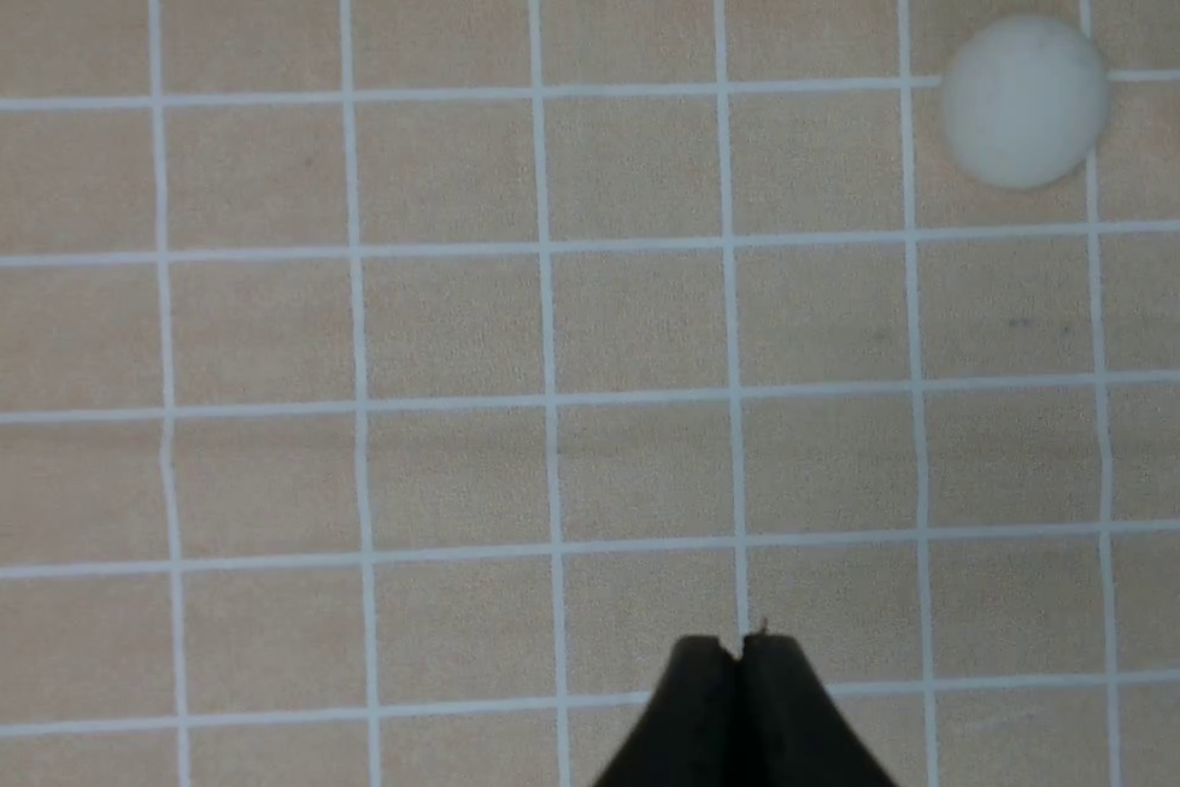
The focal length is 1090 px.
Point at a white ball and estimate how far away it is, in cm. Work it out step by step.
Pixel: (1026, 82)
Endpoints: (941, 102), (1108, 102)
Size in the image = 1108 - 941 = 167 px
Actual size: about 3.8 cm
Distance = focal length * actual size / size in the image = 1090 * 3.8 / 167 = 24.8 cm
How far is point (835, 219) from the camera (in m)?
0.282
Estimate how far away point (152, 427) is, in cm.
27.5
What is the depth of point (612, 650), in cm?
28.0
